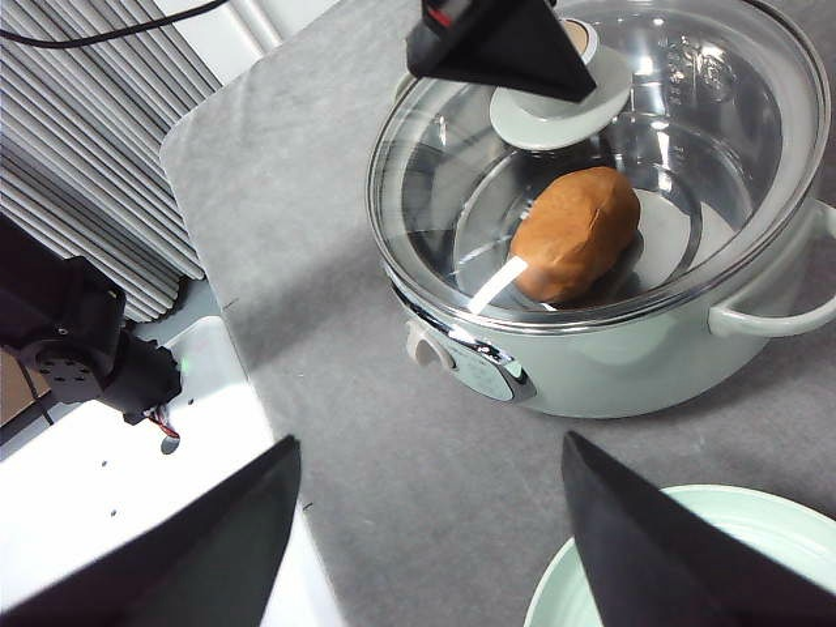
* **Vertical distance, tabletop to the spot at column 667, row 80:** 3.9 in
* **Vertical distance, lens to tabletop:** 14.9 in
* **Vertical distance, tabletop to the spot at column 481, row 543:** 0.0 in
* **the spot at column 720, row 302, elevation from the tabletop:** 4.8 in
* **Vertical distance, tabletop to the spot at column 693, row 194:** 1.6 in
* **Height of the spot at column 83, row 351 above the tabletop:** 3.9 in
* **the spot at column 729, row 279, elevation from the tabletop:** 5.2 in
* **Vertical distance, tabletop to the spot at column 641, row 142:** 2.2 in
